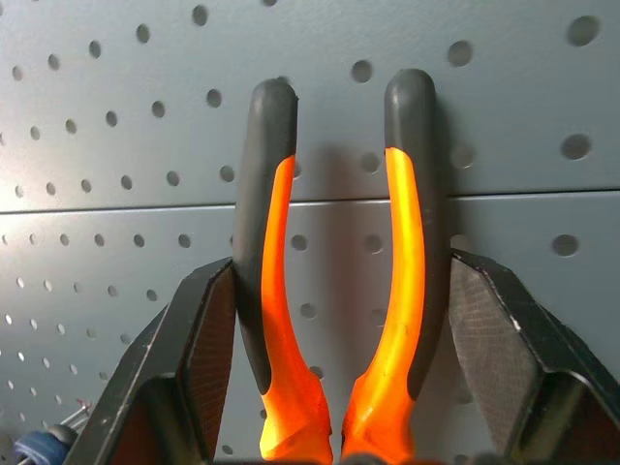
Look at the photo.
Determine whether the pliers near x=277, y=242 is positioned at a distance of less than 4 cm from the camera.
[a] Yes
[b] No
b
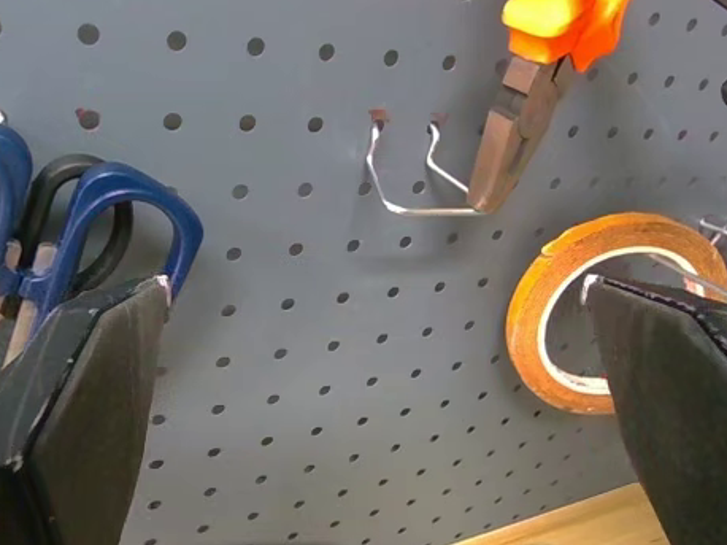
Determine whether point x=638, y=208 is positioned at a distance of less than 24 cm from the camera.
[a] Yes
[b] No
b
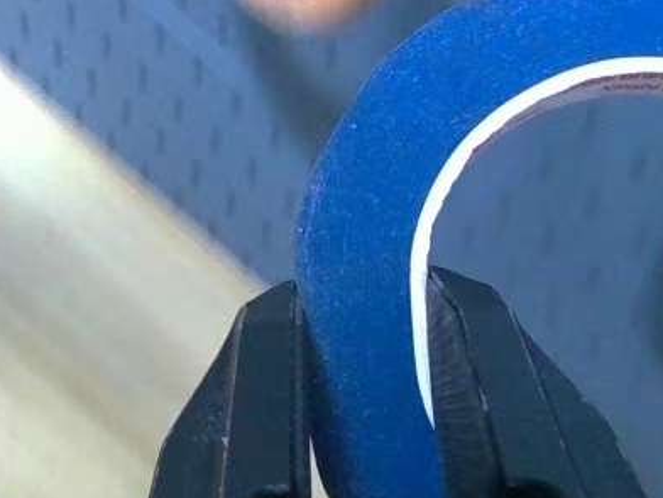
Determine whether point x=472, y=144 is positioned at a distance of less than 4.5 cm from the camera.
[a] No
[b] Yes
a
